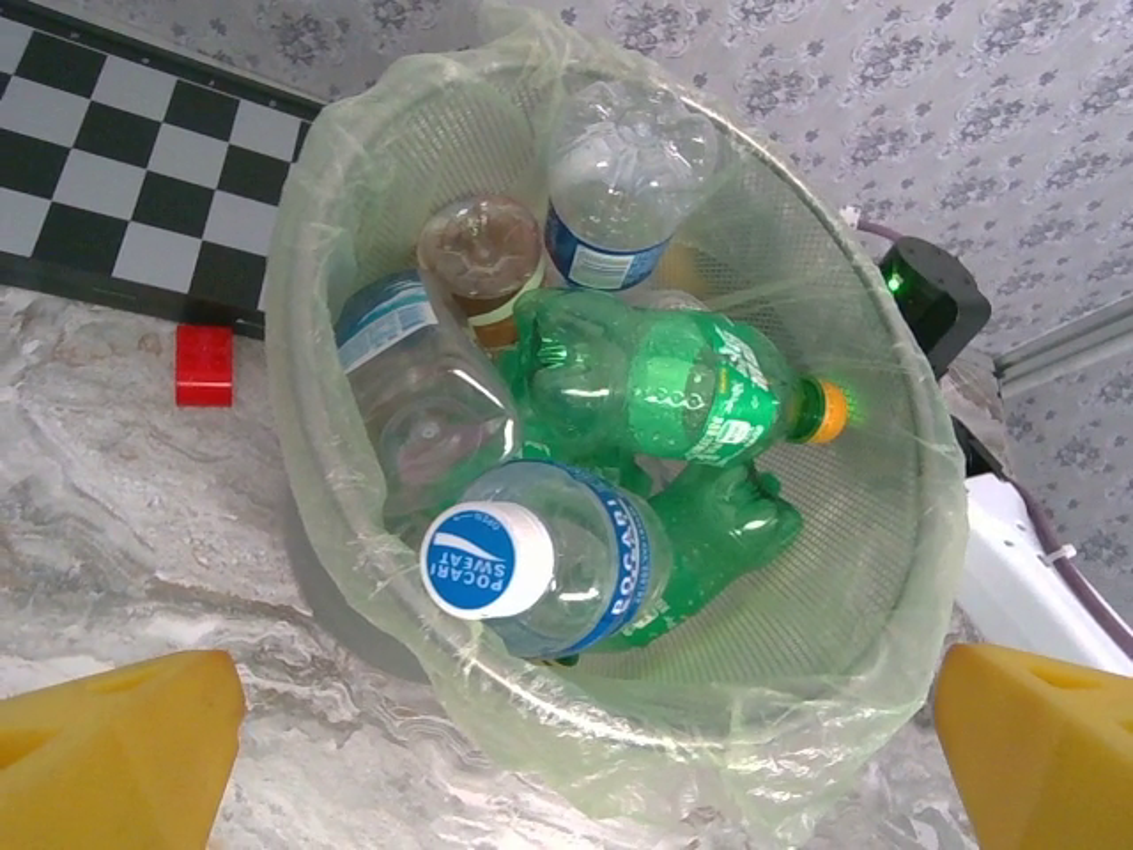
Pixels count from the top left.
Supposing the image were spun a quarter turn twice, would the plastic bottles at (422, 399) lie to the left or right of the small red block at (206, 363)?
Left

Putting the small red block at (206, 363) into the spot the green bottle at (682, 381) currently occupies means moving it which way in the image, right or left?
Right

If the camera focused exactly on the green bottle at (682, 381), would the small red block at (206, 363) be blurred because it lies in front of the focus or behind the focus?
Behind the focus

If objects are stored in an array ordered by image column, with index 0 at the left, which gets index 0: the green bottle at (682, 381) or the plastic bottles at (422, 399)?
The plastic bottles

